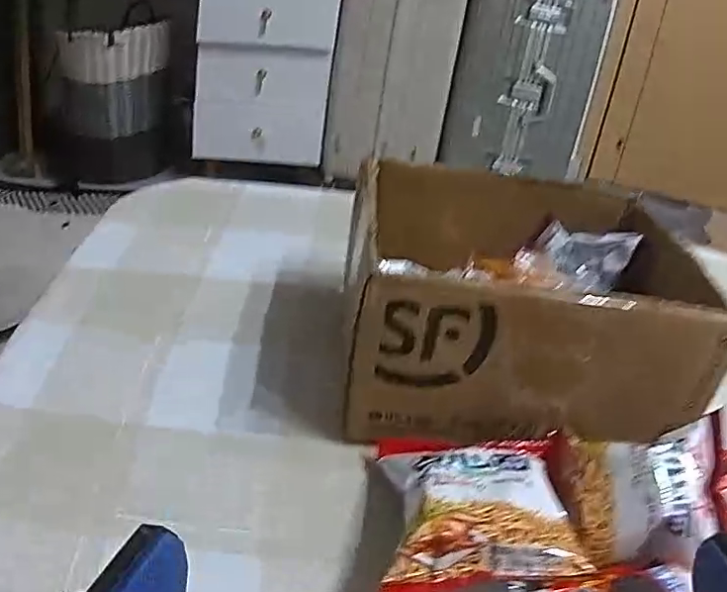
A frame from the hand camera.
**Where in the image do you see the checked table, and how far from the camera (in centimeters)?**
(220, 369), 37 centimetres

**Point to a red chip bag, then give the depth in centimeters.**
(477, 523), 24 centimetres

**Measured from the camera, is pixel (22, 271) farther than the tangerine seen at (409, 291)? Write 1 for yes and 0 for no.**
No tangerine in view, so I can't say.

**Find a white packet and give the pixel.**
(665, 493)

**From the camera, how far is pixel (660, 361), in centimeters?**
About 29 centimetres.

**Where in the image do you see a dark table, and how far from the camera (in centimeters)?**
No dark table in view, so I can't say.

**How far back from the lens is the open cardboard box seen at (536, 340), in centimeters?**
About 29 centimetres.

